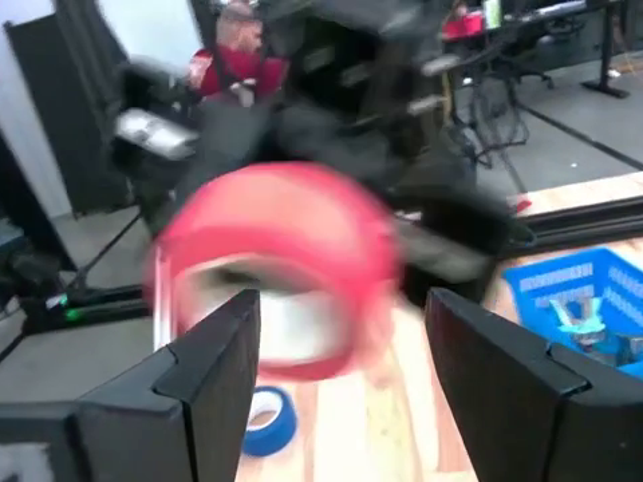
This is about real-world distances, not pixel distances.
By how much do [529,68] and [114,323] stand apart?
4471 millimetres

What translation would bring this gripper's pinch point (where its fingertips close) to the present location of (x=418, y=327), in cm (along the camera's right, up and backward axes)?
(9.8, -7.6, -36.8)

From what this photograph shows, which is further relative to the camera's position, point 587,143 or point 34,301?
point 587,143

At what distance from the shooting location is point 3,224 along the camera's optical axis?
1.982ft

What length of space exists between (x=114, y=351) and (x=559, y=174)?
2.611m

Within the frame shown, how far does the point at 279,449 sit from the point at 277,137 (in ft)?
0.978

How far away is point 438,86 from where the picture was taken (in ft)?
0.585

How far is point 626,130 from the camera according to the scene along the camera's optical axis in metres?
2.853

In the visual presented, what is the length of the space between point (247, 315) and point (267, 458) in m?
0.330

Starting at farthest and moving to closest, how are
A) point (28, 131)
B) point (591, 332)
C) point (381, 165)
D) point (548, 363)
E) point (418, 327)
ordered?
point (28, 131) → point (418, 327) → point (591, 332) → point (381, 165) → point (548, 363)

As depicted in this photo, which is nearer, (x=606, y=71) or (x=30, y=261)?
(x=30, y=261)

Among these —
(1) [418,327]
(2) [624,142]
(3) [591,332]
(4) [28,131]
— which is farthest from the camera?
(4) [28,131]

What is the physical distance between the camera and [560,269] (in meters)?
0.442

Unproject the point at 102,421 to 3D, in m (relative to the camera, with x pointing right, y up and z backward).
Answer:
(-0.019, -0.016, -0.037)

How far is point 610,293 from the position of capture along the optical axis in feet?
1.415

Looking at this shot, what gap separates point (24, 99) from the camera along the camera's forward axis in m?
3.444

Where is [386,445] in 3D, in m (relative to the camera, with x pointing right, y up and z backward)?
(0.053, -0.168, -0.358)

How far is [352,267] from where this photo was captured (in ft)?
0.368

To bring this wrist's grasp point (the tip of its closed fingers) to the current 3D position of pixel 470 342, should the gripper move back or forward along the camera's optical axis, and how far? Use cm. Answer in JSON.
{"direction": "back", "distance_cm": 2.4}

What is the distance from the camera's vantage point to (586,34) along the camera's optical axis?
3974mm

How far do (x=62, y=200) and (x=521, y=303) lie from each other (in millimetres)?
4184

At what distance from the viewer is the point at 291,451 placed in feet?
1.217

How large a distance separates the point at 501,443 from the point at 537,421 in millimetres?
13

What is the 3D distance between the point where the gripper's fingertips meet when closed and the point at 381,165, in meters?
0.082

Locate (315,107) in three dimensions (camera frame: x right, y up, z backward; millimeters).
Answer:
(-3, 57, -184)

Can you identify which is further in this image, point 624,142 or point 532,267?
point 624,142

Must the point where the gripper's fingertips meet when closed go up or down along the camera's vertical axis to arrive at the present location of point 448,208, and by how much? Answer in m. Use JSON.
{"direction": "up", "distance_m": 0.031}
